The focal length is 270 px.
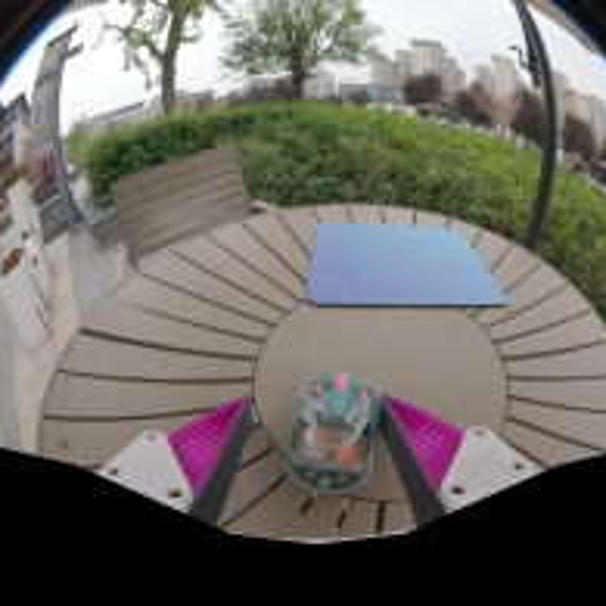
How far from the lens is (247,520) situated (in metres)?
0.14

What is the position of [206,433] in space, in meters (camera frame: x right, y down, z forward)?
(-0.047, 0.062, 0.114)

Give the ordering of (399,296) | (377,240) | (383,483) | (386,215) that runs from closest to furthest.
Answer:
(383,483), (399,296), (377,240), (386,215)

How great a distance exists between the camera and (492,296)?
0.937 ft

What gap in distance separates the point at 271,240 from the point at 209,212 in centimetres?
57.0

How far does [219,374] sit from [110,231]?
2882 mm

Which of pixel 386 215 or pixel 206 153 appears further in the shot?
pixel 206 153

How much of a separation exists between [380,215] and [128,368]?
1.570ft

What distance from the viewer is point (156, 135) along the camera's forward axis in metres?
2.34

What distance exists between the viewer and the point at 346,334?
0.875 ft

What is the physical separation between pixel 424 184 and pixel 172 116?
2941mm

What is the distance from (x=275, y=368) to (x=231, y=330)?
6.9 cm

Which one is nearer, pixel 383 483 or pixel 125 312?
pixel 383 483

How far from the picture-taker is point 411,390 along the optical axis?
0.21 m

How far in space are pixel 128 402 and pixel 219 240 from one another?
0.31 metres

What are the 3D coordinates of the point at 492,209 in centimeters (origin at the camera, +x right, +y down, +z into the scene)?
(100.8, -49.8, 112.9)

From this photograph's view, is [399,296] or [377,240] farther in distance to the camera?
[377,240]

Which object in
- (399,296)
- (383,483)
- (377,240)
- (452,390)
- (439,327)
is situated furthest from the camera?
(377,240)

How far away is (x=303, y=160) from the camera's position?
2.12 metres

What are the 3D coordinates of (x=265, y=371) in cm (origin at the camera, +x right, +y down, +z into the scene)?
(-3.4, 6.1, 23.7)

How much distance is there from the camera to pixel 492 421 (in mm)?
172

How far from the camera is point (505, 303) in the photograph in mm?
275

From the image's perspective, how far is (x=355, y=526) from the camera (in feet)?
0.42
